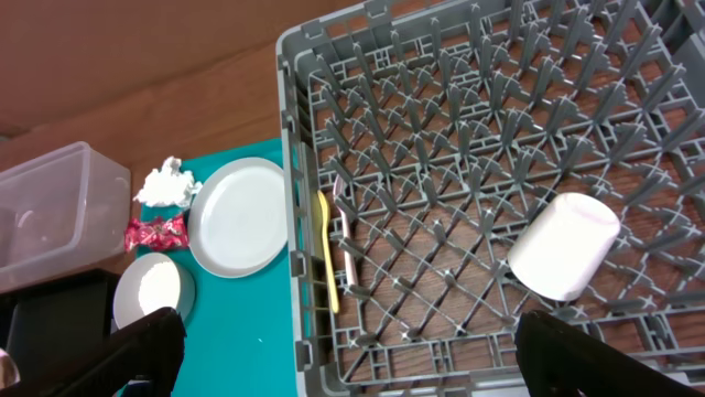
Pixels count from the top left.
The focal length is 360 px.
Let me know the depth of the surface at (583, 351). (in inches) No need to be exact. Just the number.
3

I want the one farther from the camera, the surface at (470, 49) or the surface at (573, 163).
surface at (470, 49)

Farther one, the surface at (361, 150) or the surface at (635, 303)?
surface at (361, 150)

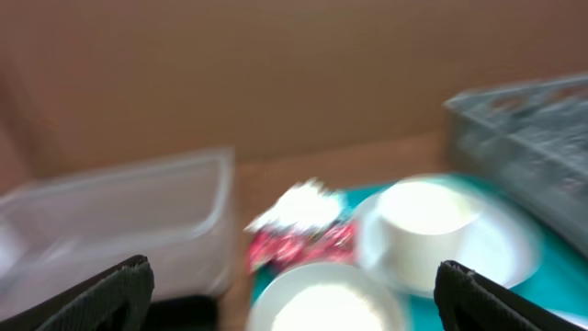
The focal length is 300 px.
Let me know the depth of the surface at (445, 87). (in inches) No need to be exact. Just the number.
23

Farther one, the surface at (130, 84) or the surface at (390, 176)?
surface at (130, 84)

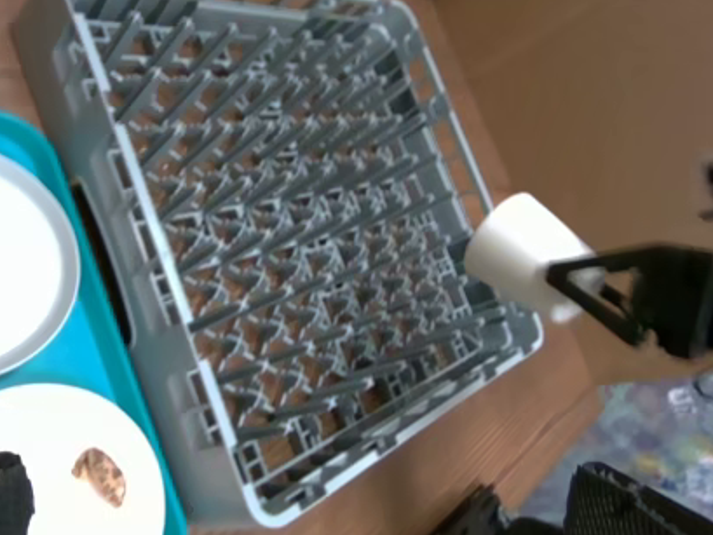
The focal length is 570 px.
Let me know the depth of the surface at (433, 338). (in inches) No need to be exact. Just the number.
28

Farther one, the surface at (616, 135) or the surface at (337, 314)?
surface at (616, 135)

